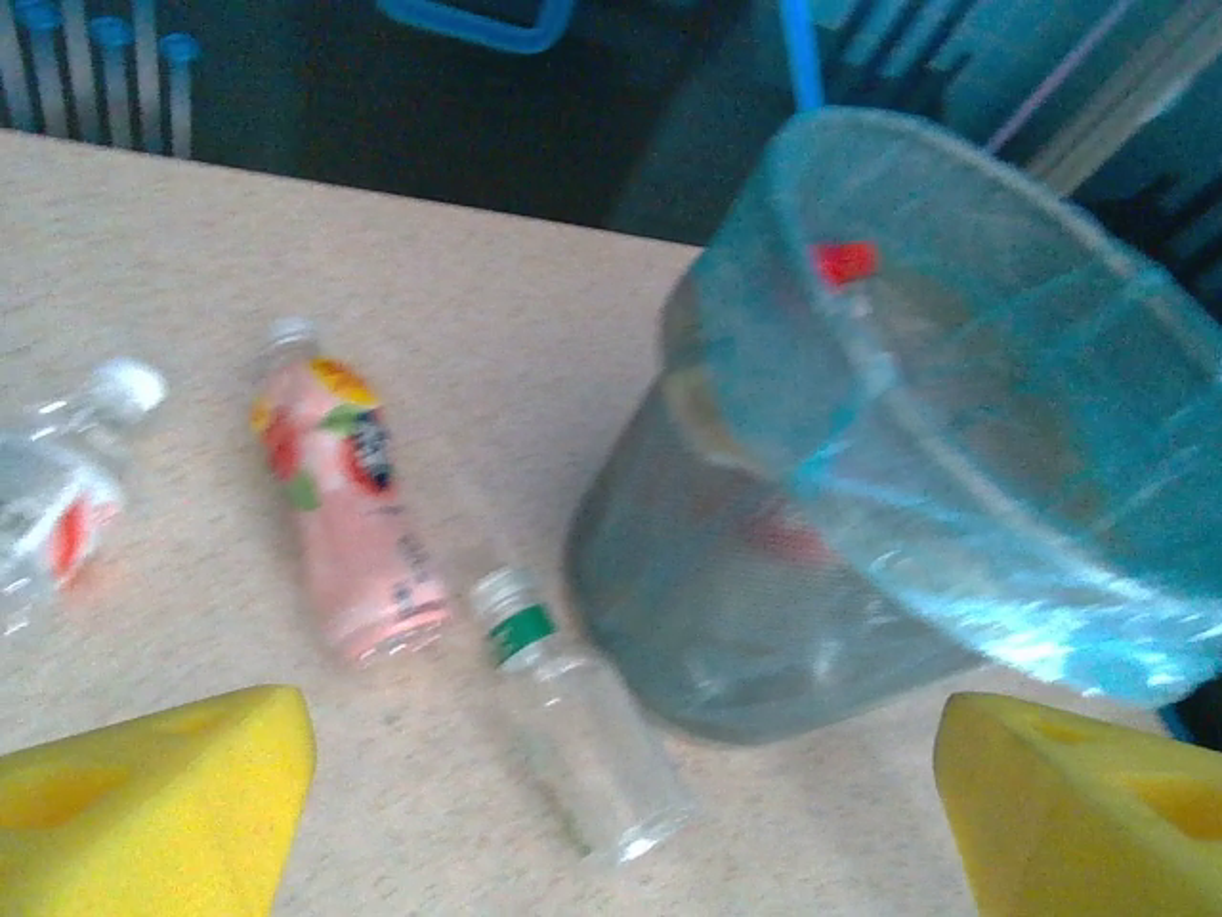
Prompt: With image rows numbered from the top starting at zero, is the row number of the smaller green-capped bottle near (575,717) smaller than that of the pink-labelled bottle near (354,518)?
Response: no

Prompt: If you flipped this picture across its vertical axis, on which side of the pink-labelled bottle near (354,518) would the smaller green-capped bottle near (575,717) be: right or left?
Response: left

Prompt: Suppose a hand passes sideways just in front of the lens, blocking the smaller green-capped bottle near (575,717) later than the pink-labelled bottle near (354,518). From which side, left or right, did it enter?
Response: left

